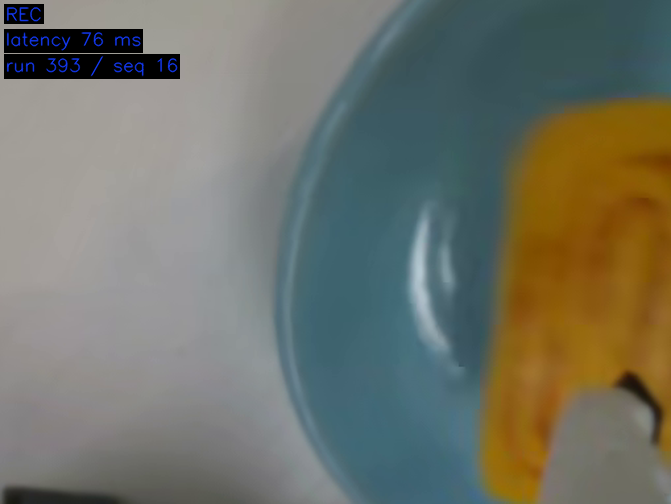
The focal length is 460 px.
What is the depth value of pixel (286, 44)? 13.2 cm.
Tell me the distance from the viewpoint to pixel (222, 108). 13.5 cm.
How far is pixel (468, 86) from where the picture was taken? 13.4 cm.
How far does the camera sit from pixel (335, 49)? 13.3 cm.
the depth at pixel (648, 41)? 13.3 cm.
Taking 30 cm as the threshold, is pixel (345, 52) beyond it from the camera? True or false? False.
